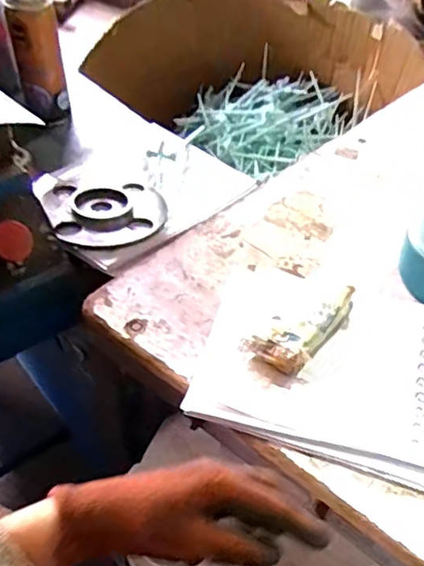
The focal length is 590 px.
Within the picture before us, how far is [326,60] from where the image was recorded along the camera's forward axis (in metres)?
1.364

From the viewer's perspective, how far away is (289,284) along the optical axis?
61.9 centimetres

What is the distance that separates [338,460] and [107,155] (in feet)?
1.812

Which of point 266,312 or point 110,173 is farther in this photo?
point 110,173

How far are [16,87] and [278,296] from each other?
0.584 metres

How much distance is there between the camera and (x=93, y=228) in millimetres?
723

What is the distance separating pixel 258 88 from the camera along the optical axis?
1.327m

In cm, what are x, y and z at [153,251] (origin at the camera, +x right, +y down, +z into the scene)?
(-6.7, -3.3, 70.1)

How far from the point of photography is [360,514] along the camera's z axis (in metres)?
0.459

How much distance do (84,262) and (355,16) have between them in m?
0.872

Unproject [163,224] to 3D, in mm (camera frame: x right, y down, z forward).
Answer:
(-57, -67, 739)

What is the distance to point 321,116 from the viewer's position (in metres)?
1.305

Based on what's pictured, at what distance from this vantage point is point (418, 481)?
0.481 metres

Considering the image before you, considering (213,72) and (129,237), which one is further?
(213,72)

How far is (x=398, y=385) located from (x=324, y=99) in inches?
35.47

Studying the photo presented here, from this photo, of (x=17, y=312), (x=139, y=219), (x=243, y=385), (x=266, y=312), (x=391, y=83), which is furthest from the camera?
(x=391, y=83)

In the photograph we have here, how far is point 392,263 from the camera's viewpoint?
711 mm

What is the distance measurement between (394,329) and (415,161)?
360 mm

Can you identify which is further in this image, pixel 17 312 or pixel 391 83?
pixel 391 83

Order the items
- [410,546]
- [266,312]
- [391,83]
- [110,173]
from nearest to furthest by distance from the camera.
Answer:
[410,546] < [266,312] < [110,173] < [391,83]

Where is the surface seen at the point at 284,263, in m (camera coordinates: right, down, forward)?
(0.085, -0.020, 0.702)

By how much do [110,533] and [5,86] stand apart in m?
0.807

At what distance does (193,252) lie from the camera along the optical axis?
0.697 m
